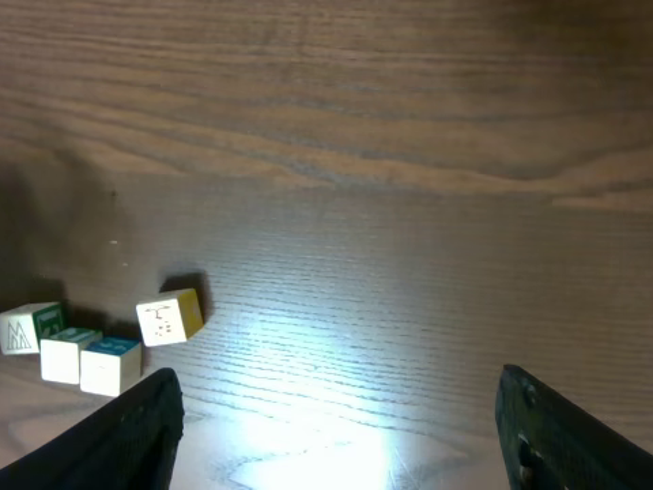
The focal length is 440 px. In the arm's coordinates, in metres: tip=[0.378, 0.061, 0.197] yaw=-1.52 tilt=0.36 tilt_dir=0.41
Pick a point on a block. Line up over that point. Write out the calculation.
Block: pixel (112, 354)
Spot straight below the gripper: (372, 266)
Offset right in the picture: about -0.178 m
Offset up in the picture: about -0.063 m
Picture right, in the arm's axes = (cos(yaw), sin(yaw)) = (cos(-1.52), sin(-1.52)) = (0.051, -0.999)
Picture up, in the arm's axes = (-sin(yaw), cos(yaw)) = (0.999, 0.051)
Move = offset right * picture right + offset up * picture up = -0.178 * (0.051, -0.999) + (-0.063) * (0.999, 0.051) = (-0.072, 0.175) m
Target = tip + move = (0.378, 0.061) + (-0.072, 0.175) = (0.306, 0.236) m
Distance to move = sqrt((-0.072)^2 + 0.175^2) = 0.189 m
Already lined up (within 0.02 m)? 0.189 >= 0.02, so no
